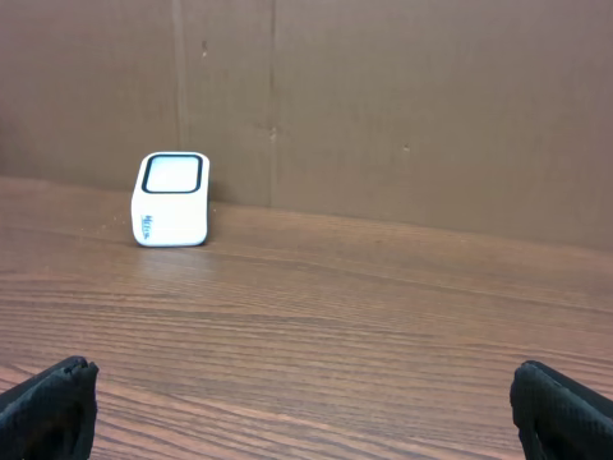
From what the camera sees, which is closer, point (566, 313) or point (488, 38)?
point (566, 313)

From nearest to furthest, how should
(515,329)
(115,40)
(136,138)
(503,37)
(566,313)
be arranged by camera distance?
(515,329), (566,313), (503,37), (115,40), (136,138)

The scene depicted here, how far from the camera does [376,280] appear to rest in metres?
0.48

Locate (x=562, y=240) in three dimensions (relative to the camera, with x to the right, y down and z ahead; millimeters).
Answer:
(369, 16, 584)

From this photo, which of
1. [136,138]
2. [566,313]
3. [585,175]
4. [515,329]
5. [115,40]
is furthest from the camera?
[136,138]

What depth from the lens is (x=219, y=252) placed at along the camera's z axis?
51.9 centimetres

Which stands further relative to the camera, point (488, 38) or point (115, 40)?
point (115, 40)

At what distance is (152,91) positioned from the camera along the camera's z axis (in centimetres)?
62.1

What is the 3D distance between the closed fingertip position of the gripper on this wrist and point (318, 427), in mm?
231

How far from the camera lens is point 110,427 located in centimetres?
29.1

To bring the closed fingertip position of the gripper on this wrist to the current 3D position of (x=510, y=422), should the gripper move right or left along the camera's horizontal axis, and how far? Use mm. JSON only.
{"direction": "right", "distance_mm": 153}

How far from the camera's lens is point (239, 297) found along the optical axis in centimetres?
43.7

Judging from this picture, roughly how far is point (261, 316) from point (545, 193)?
0.43 metres

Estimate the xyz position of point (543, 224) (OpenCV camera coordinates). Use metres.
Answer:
(0.338, -0.008, 0.581)

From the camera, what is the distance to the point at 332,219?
630 mm

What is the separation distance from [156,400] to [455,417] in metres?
0.23

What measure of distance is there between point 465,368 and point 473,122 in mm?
336

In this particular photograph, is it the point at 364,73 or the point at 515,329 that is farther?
the point at 364,73

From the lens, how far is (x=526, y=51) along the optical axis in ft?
1.64

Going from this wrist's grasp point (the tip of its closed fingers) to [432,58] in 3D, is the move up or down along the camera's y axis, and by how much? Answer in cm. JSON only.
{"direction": "up", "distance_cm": 25.5}

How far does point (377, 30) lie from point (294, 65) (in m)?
0.12

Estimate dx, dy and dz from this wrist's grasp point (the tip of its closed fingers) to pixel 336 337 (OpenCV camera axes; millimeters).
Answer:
(27, 66, 292)

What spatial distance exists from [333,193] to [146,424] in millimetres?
415

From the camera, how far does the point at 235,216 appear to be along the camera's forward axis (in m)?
0.62

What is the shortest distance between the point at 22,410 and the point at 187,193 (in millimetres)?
464

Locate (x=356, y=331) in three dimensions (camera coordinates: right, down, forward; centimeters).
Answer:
(4.9, 9.7, 39.6)

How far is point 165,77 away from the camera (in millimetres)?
608
